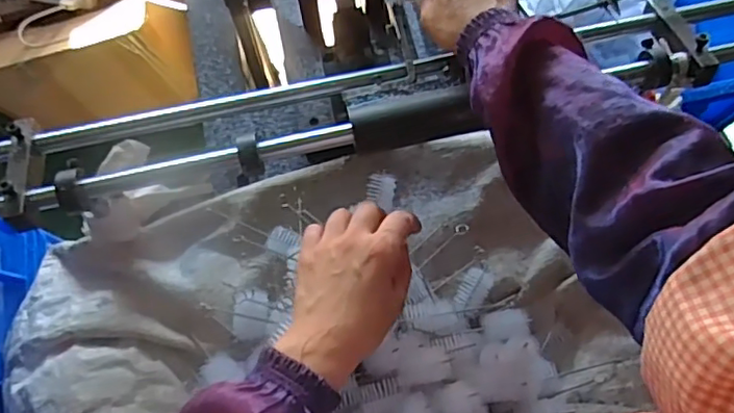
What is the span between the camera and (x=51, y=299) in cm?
57.3

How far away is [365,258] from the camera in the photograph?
41.6 centimetres

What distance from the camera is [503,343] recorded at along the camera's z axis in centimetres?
50.6

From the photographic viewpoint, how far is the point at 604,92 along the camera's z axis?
376 mm

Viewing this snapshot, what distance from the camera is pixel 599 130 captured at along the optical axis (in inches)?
14.46

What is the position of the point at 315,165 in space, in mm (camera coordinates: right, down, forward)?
(-47, -39, 578)

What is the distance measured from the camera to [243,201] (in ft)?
1.82

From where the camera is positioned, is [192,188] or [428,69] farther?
[192,188]

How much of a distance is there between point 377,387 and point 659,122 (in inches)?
11.57

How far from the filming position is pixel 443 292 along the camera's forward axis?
54.7 centimetres

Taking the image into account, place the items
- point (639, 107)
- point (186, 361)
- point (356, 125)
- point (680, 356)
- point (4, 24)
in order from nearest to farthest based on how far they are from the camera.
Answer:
point (680, 356)
point (639, 107)
point (356, 125)
point (186, 361)
point (4, 24)

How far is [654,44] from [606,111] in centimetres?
17.2

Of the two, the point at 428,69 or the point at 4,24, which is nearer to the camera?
the point at 428,69

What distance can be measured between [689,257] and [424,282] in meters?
0.26

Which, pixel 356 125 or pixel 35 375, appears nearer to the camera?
pixel 356 125

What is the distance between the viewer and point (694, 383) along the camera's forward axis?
28.2 cm

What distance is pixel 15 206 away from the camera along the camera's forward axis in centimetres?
45.8

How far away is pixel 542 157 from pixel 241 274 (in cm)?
27.8

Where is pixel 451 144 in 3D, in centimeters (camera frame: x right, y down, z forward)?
(8.0, -5.9, 57.3)

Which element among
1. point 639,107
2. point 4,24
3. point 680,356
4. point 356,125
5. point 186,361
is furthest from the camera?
point 4,24

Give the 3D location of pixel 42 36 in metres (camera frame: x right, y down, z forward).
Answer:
(-0.597, -0.314, 1.133)

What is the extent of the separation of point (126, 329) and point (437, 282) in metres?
0.27
